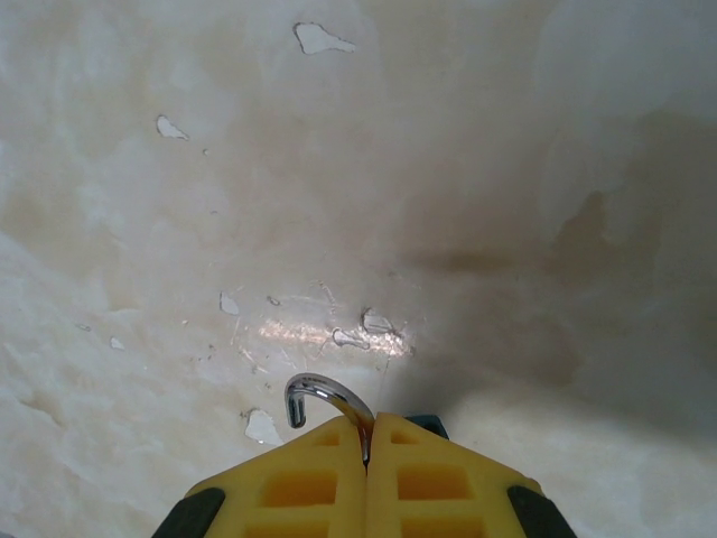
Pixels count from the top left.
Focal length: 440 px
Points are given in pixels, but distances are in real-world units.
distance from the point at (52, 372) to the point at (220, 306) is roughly 3.7 inches
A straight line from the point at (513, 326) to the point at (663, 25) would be 2.6 inches long.
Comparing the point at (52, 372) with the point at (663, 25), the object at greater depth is the point at (52, 372).
